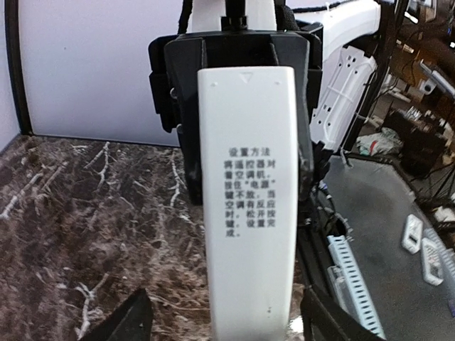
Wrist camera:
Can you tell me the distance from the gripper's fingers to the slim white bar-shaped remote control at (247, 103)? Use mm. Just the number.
78

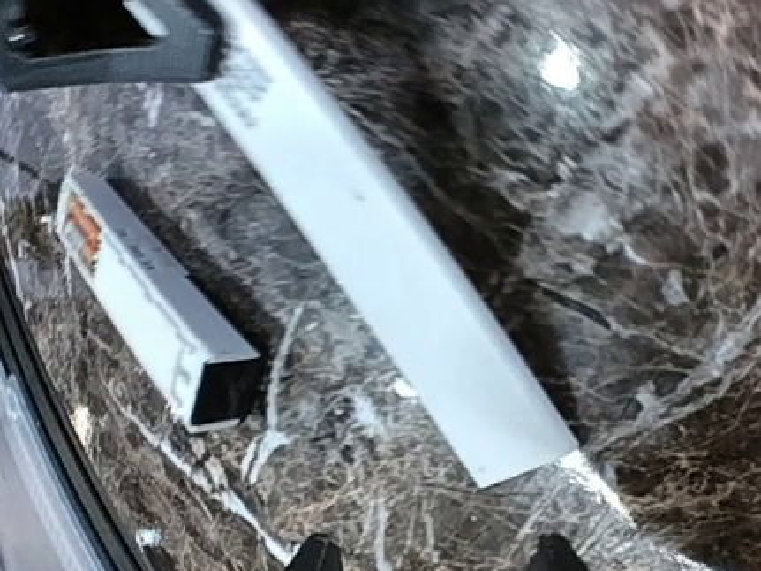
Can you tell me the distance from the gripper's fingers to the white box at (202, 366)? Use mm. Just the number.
102

